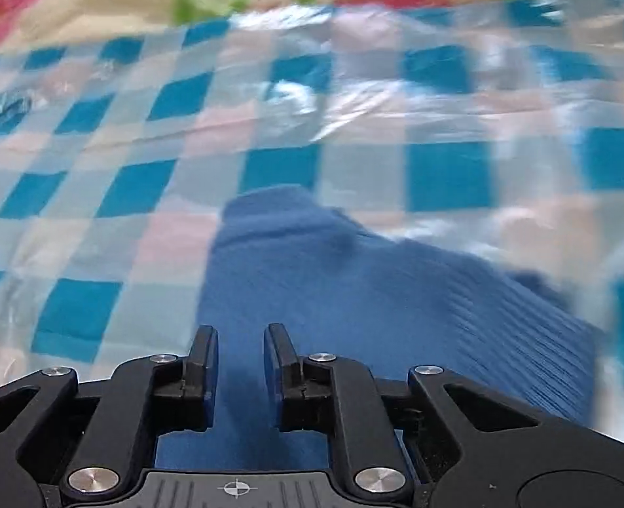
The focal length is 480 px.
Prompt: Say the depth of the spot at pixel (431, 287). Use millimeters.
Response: 210 millimeters.

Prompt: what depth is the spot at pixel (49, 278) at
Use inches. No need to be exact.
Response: 11 inches.

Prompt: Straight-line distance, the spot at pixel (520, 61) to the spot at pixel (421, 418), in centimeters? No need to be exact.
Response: 34 centimeters.

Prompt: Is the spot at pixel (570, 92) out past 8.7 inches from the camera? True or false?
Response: True.

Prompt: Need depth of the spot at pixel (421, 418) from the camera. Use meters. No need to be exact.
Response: 0.08 meters.

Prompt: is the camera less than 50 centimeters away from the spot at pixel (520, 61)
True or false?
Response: True.

